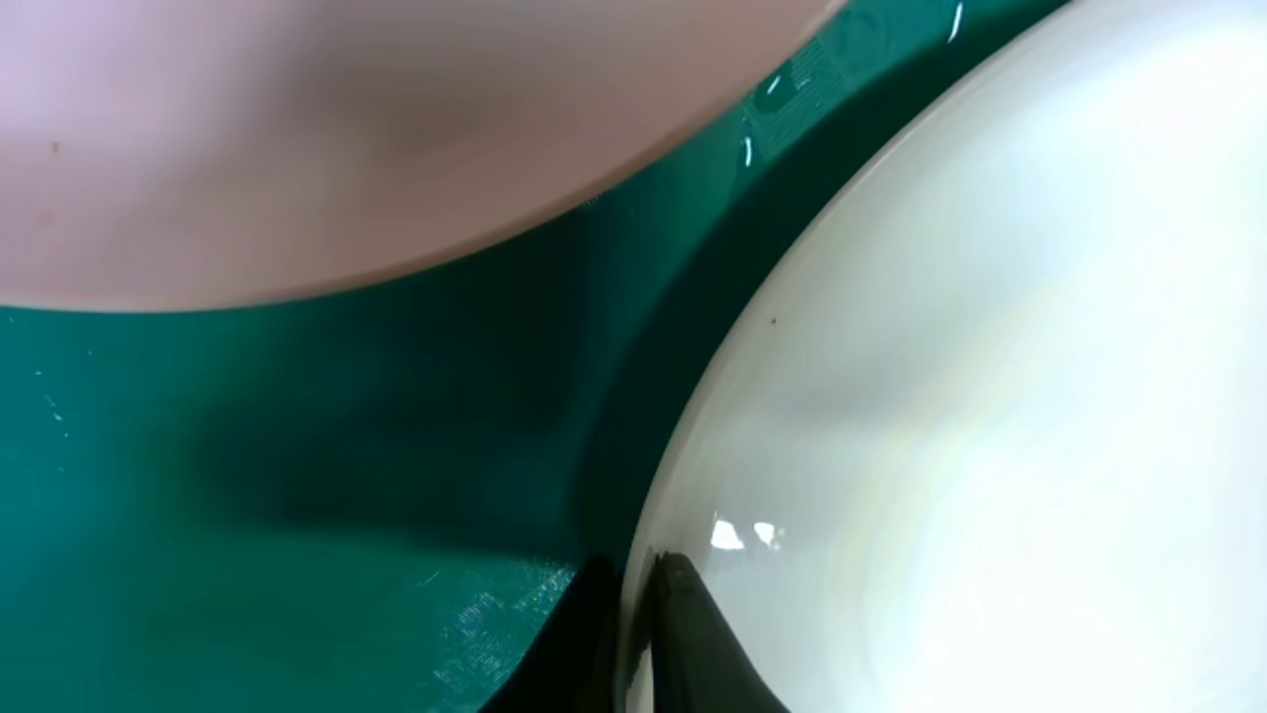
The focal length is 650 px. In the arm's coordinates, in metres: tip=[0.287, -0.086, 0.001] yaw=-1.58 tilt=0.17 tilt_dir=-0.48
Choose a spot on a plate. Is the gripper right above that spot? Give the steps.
Plate: pixel (957, 498)
Spot straight below the gripper: (629, 579)
Gap right in the image: about 0.052 m
Gap up in the image: about 0.009 m
Image right, in the arm's axes = (cos(yaw), sin(yaw)) = (cos(-1.58), sin(-1.58)) = (-0.009, -1.000)
Image up, in the arm's axes = (-sin(yaw), cos(yaw)) = (1.000, -0.009)
Move = gap right * image right + gap up * image up = 0.052 * (-0.009, -1.000) + 0.009 * (1.000, -0.009) = (0.009, -0.052) m
Target = tip + move = (0.287, -0.086) + (0.009, -0.052) = (0.296, -0.138) m
Length of the move = sqrt(0.009^2 + (-0.052)^2) = 0.053 m
Lined up (within 0.02 m)? 0.053 >= 0.02, so no
